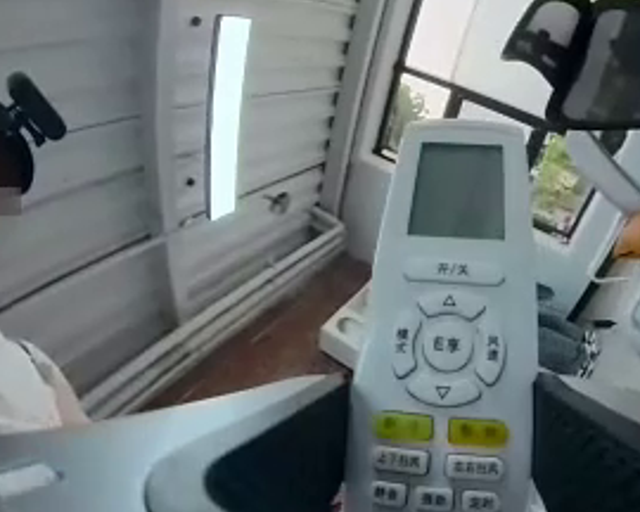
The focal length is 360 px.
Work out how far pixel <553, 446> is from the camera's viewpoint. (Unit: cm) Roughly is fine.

About 7 centimetres from the camera.

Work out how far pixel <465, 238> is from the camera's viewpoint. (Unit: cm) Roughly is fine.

About 10 centimetres from the camera.

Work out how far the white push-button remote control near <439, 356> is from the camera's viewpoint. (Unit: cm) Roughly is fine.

About 9 centimetres from the camera.

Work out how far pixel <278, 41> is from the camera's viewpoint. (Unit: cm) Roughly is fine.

About 236 centimetres from the camera.

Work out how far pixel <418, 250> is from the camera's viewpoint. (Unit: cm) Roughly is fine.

About 10 centimetres from the camera.

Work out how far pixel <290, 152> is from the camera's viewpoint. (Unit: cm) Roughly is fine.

About 306 centimetres from the camera.

